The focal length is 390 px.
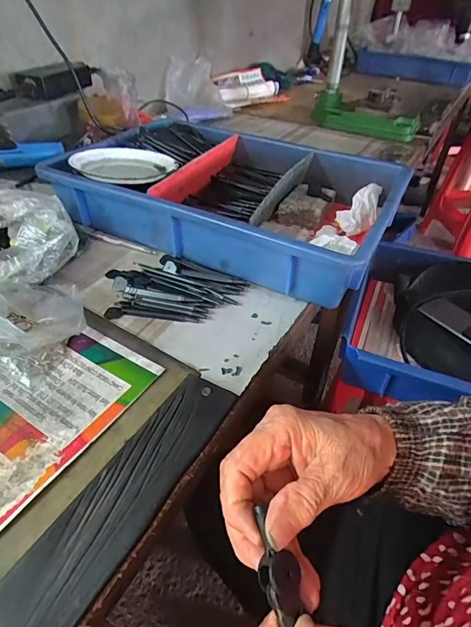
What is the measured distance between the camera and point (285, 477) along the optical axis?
0.24 metres

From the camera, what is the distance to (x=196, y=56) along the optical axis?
47.44 inches

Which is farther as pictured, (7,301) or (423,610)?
(7,301)

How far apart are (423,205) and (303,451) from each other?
2.39 metres

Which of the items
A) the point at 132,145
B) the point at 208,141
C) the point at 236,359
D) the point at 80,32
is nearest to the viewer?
the point at 236,359

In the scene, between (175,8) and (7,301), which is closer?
(7,301)

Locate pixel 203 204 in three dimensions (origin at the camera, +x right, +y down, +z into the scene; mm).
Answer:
(-48, -163, 581)

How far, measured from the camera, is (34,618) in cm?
20.6

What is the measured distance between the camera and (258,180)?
2.140ft

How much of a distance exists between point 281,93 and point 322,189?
3.017ft

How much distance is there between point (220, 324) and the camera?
407 millimetres

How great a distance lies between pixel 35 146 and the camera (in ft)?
2.08

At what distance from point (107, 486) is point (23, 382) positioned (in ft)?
0.44

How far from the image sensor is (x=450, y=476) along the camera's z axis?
0.890ft

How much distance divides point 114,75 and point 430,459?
810 mm

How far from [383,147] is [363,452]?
87.7 cm

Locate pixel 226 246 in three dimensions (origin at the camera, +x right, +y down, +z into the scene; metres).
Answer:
(-0.010, -0.076, 0.440)

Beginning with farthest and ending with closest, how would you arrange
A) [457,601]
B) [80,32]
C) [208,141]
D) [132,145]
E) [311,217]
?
[80,32] > [208,141] > [132,145] > [311,217] > [457,601]

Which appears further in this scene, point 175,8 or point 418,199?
point 418,199

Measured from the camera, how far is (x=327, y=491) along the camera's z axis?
0.21m

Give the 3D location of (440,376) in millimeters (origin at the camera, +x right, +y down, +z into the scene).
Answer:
(229, 70, 434)

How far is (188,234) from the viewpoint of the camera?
0.46 meters

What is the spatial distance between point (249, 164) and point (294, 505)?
1.911 ft
